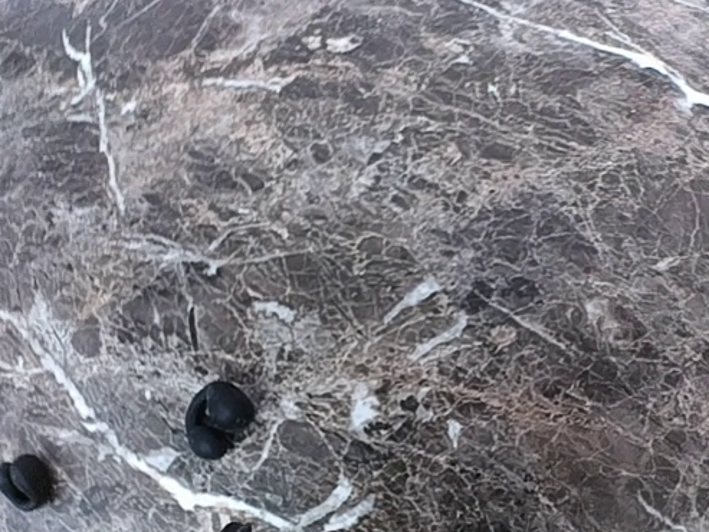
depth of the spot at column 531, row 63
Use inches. The spot at column 531, row 63 sits about 8.0 in away.
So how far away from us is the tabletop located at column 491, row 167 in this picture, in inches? 7.3 in from the camera.
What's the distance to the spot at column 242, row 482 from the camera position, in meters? The spot at column 242, row 482 sits about 0.152 m away.
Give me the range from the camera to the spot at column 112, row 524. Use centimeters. Its depth is about 15.0 cm.
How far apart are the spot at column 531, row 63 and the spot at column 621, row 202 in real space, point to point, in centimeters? Estimated: 7.7 cm.
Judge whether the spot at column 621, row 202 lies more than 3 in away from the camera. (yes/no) yes
